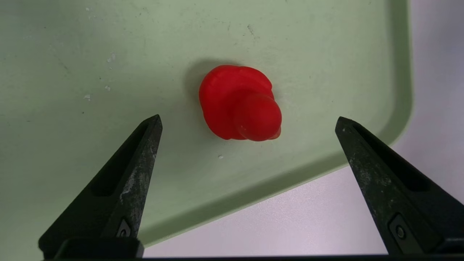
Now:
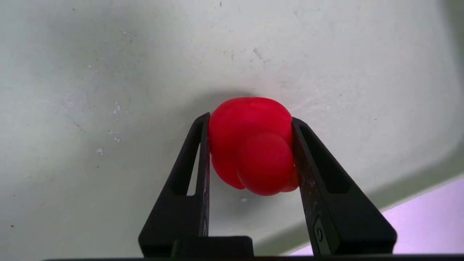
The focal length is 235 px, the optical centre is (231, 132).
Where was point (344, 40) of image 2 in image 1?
[319, 31]
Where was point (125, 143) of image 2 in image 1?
[116, 93]
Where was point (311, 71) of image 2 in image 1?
[290, 53]
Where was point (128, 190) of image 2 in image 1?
[112, 139]
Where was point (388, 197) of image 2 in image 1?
[332, 164]
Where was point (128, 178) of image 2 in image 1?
[114, 127]
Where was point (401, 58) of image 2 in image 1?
[356, 55]
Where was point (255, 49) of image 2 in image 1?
[249, 25]
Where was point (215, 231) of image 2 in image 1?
[192, 183]
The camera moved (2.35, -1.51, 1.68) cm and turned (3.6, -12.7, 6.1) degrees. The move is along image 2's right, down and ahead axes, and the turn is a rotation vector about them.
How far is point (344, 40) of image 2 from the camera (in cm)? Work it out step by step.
Same point in image 1: (319, 31)
Lens distortion: small
With the camera's turn undone = (319, 31) rotated by (-3.6, 12.7, -6.1) degrees = (369, 26)
Shift in x = 369 - 344 = 25 px
Pixels from centre = 369 - 231 = 138 px
Depth = (focal length × move right - pixels from centre × move ahead) / shift = (235 × 2.35 - 138 × 1.68) / 25 = (552.25 - 231.84) / 25 = 320.41 / 25 = 12.8 cm
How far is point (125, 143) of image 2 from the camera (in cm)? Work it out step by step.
Same point in image 1: (116, 93)
Lens distortion: small
With the camera's turn undone = (116, 93) rotated by (-3.6, 12.7, -6.1) degrees = (173, 119)
Shift in x = 173 - 125 = 48 px
Pixels from centre = 173 - 231 = -58 px
Depth = (focal length × move right - pixels from centre × move ahead) / shift = (235 × 2.35 - (-58) × 1.68) / 48 = (552.25 - (-97.44)) / 48 = 649.69 / 48 = 13.5 cm
